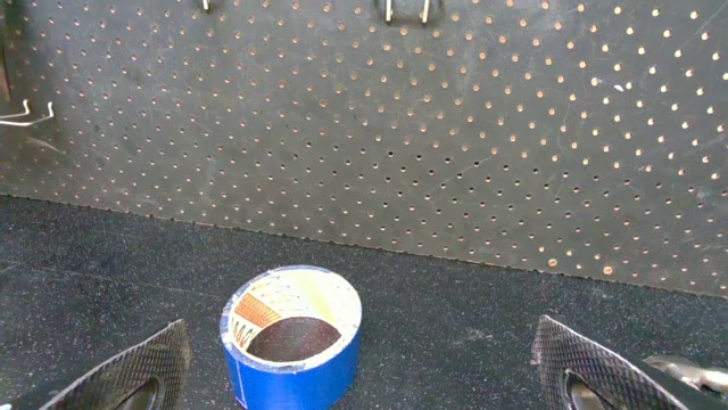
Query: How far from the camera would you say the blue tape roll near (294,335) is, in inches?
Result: 11.2 in
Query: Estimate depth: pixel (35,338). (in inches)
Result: 10.6 in
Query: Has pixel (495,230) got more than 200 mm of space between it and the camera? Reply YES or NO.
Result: YES
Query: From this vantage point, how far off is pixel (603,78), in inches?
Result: 11.2 in
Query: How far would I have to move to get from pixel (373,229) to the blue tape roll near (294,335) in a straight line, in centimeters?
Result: 13.7 cm
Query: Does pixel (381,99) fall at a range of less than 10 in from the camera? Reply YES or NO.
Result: NO
